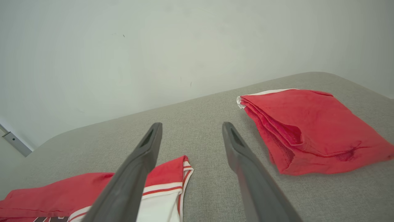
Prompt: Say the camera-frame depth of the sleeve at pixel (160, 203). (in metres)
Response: 0.199 m

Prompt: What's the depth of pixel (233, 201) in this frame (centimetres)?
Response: 19.3 cm

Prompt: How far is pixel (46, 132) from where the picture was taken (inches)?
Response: 31.5 in

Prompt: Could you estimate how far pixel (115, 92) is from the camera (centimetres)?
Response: 65.8 cm

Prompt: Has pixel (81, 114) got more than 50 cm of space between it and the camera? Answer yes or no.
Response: Yes

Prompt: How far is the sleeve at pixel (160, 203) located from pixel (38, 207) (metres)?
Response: 0.233 m

